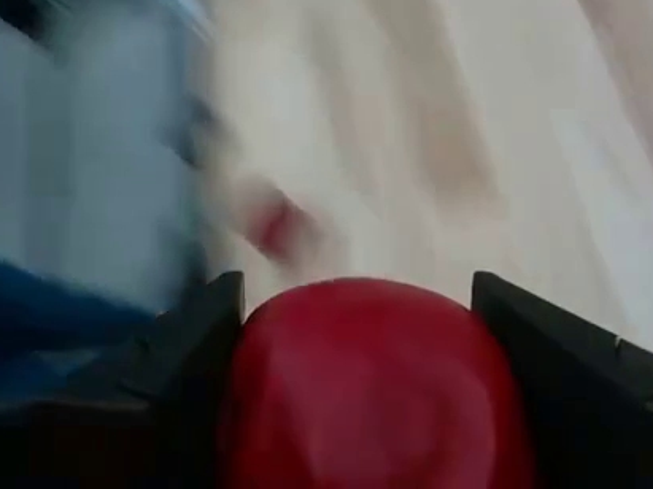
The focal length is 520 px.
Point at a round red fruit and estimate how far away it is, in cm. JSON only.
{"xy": [366, 385], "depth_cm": 7.2}
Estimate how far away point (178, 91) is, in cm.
48.7
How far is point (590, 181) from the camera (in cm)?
29.6
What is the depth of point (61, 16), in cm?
66.9
